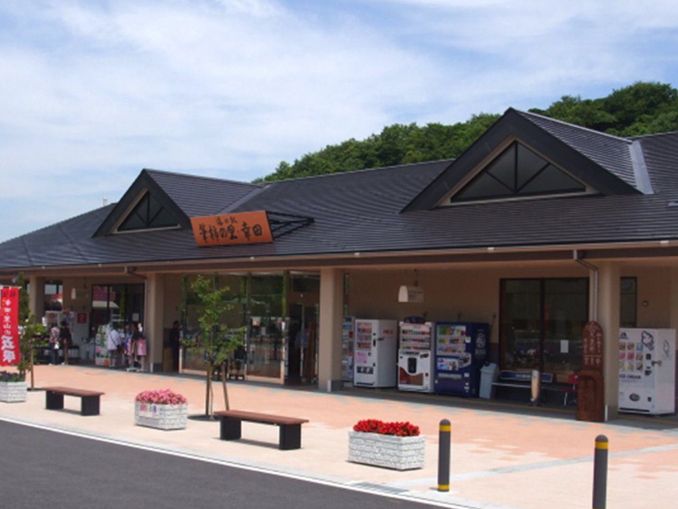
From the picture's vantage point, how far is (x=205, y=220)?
83.1 feet

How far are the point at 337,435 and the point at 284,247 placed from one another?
887 centimetres

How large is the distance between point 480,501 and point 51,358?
79.5 ft

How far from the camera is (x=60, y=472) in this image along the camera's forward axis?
1065 centimetres

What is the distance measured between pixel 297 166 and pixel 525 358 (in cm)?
5323

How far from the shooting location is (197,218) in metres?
25.3

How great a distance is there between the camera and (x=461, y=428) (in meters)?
16.1

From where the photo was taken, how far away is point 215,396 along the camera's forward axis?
68.1 ft

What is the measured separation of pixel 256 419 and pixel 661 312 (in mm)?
9966

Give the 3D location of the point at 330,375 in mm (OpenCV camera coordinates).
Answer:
(-217, 3020, 22137)

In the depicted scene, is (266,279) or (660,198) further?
(266,279)

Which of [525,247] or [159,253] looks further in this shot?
[159,253]

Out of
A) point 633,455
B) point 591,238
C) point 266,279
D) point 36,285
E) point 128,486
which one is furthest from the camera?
point 36,285

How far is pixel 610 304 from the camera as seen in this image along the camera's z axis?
1722cm

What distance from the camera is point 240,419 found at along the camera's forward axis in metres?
13.9

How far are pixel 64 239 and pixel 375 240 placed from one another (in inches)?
730

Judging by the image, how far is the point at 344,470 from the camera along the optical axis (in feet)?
38.2

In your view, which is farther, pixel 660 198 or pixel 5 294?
pixel 5 294

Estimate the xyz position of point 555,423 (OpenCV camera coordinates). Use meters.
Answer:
(4.18, 3.25, 17.15)

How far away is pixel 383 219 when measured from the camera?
74.1 feet

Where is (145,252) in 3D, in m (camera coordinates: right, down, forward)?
(-6.05, -0.05, 27.44)

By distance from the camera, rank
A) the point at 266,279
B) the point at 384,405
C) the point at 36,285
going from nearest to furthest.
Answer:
the point at 384,405 → the point at 266,279 → the point at 36,285

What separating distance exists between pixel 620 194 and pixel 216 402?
9.75 metres
